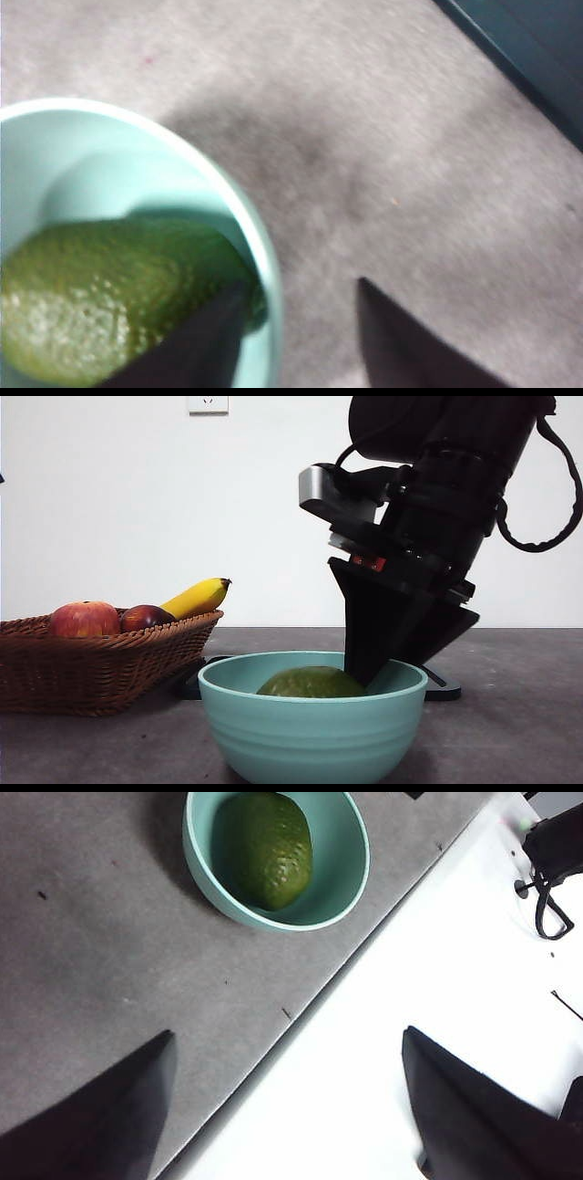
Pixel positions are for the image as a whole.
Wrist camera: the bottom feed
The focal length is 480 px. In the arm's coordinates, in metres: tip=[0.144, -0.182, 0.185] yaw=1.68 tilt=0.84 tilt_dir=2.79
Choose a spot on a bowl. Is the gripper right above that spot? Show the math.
Bowl: pixel (352, 899)
Where the gripper would land: (158, 1080)
Offset right in the picture ~ 0.090 m
Offset up in the picture ~ 0.100 m
Picture right, in the arm's axes = (cos(yaw), sin(yaw)) = (cos(1.68), sin(1.68)) = (-0.109, 0.994)
Picture up, in the arm's axes = (-sin(yaw), cos(yaw)) = (-0.994, -0.109)
Move = offset right * picture right + offset up * picture up = 0.090 * (-0.109, 0.994) + 0.100 * (-0.994, -0.109) = (-0.109, 0.079) m
Target = tip + move = (0.144, -0.182) + (-0.109, 0.079) = (0.035, -0.103) m
Distance to move = sqrt((-0.109)**2 + 0.079**2) = 0.135 m
Lined up (within 0.02 m)? 0.135 >= 0.02, so no
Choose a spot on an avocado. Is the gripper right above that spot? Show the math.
Avocado: pixel (265, 846)
Where the gripper would land: (158, 1080)
Offset right in the picture ~ 0.038 m
Offset up in the picture ~ 0.127 m
Picture right, in the arm's axes = (cos(yaw), sin(yaw)) = (cos(1.68), sin(1.68)) = (-0.109, 0.994)
Picture up, in the arm's axes = (-sin(yaw), cos(yaw)) = (-0.994, -0.109)
Move = offset right * picture right + offset up * picture up = 0.038 * (-0.109, 0.994) + 0.127 * (-0.994, -0.109) = (-0.130, 0.024) m
Target = tip + move = (0.144, -0.182) + (-0.130, 0.024) = (0.014, -0.158) m
Distance to move = sqrt((-0.130)**2 + 0.024**2) = 0.132 m
Lined up (within 0.02 m)? 0.132 >= 0.02, so no
